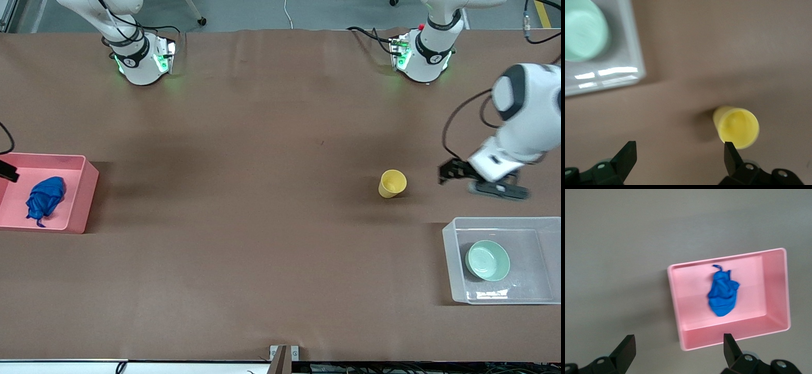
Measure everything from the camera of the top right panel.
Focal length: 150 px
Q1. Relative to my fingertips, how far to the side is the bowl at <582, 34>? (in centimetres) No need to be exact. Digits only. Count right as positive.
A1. -21

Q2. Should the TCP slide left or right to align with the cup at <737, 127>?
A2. right

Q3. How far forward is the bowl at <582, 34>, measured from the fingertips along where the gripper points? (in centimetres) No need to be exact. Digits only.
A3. 16

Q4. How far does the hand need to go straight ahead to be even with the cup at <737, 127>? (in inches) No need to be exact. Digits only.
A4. 6

